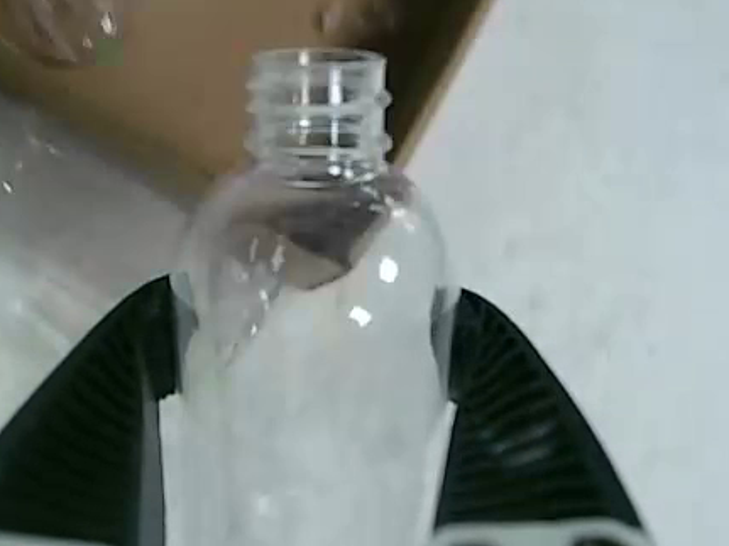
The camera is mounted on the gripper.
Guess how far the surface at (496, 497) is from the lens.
9 centimetres
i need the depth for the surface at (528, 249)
30 centimetres
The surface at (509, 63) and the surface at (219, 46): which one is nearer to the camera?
the surface at (219, 46)
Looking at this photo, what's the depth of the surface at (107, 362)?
11 centimetres
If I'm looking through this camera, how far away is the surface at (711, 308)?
32 centimetres
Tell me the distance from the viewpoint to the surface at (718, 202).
33 centimetres
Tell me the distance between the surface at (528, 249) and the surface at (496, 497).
22 centimetres
